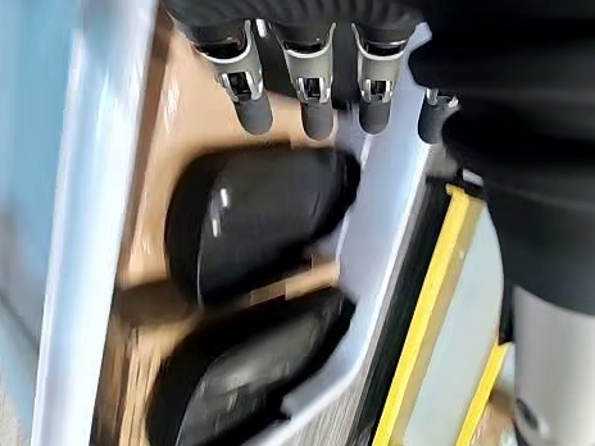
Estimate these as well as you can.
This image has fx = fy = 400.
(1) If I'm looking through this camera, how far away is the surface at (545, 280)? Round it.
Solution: I'd estimate 6 cm.
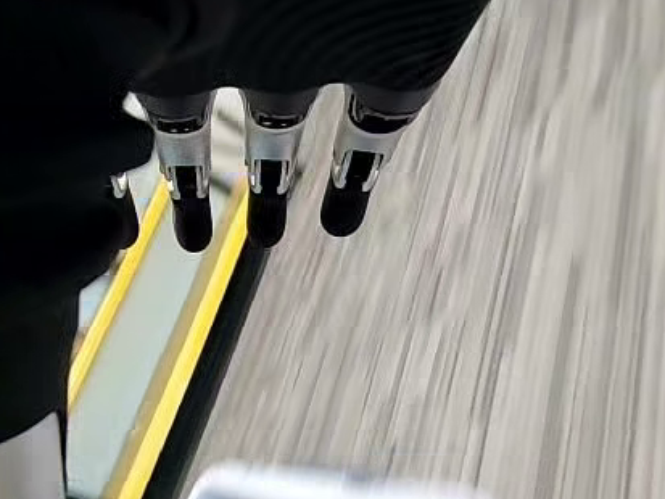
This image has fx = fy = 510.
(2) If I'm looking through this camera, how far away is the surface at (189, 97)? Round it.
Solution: I'd estimate 12 cm.
